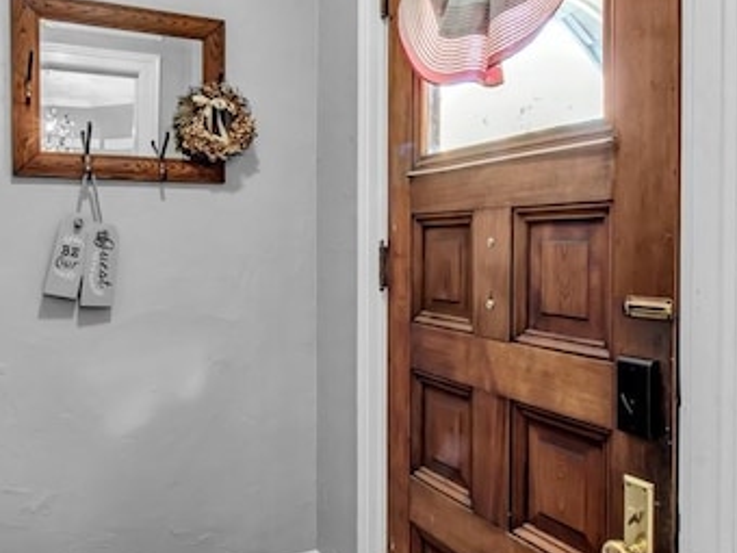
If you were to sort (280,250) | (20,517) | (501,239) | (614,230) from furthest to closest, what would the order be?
(280,250) > (20,517) > (501,239) > (614,230)

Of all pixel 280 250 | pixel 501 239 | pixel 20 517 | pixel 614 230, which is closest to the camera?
pixel 614 230

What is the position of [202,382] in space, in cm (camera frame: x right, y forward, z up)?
(-52, 201, -33)

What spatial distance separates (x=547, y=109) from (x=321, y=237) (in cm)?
96

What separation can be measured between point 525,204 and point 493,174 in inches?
4.7

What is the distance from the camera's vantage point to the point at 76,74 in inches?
70.9

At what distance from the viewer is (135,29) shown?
6.12 ft

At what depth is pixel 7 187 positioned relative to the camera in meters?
1.72

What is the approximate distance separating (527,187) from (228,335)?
1.09 m

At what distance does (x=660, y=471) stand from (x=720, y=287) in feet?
1.09

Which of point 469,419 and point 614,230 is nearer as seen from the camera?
point 614,230

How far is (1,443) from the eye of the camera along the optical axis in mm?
1729

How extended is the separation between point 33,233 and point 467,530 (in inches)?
54.5

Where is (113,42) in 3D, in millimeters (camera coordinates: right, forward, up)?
(-744, 1848, 680)

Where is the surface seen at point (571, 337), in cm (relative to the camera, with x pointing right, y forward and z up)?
(39, 130, -12)

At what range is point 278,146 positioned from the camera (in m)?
2.11

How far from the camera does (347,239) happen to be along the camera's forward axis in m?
2.00

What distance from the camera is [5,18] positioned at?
1.70 metres

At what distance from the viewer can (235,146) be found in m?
1.96

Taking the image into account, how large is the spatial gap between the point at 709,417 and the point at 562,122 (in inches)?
24.0

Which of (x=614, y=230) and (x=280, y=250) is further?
(x=280, y=250)

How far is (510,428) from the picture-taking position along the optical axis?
1439mm

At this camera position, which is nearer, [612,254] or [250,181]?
[612,254]
